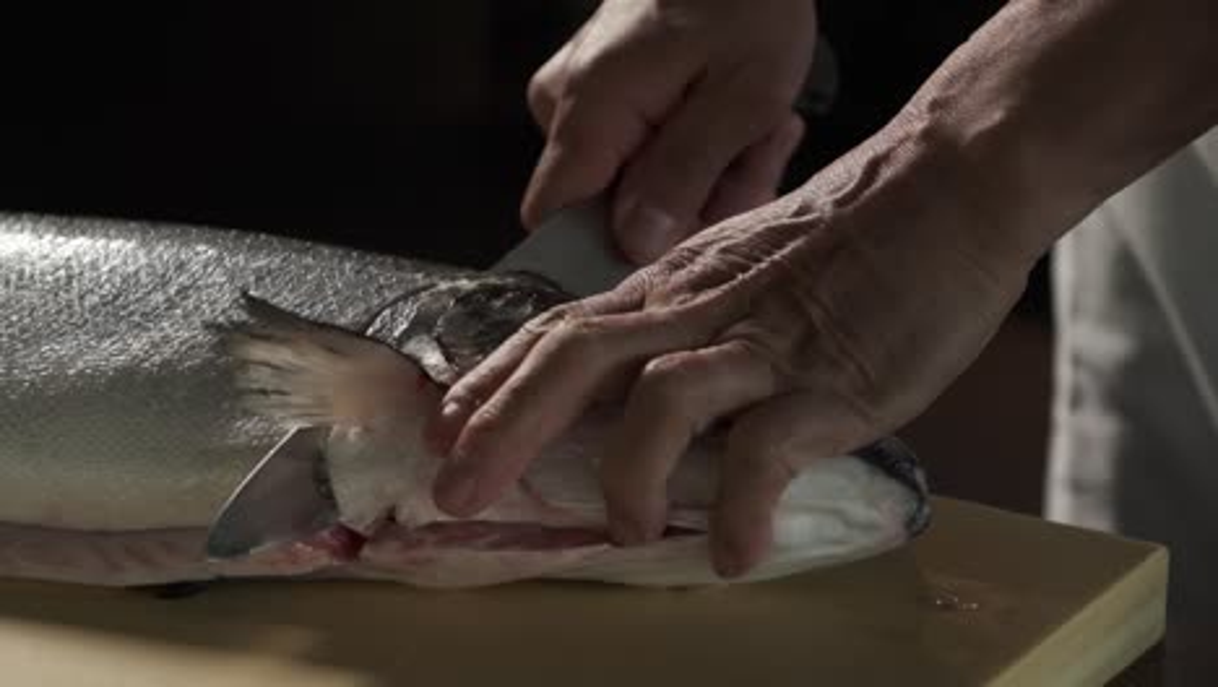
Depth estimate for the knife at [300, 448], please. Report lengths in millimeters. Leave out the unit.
1037

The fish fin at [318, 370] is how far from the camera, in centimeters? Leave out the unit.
101.9

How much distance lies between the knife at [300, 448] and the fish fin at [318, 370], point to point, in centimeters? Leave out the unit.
2.9

